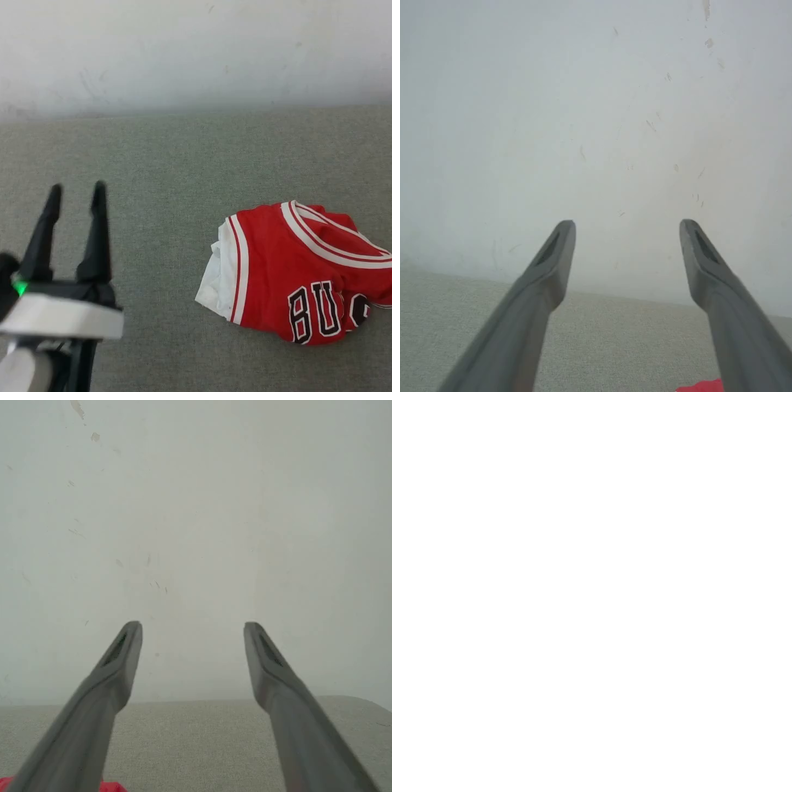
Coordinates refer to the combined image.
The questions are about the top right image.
Depth comparison of point <692, 211> and point <588, 57>: the farther is point <692, 211>.
The distance between the lens and point <589, 195> is 56 cm.
In camera coordinates, point <425, 126> has a depth of 49 cm.
Point <507, 104> is at a depth of 49 cm.
Seen from the camera, point <696, 214> lies at a depth of 61 cm.
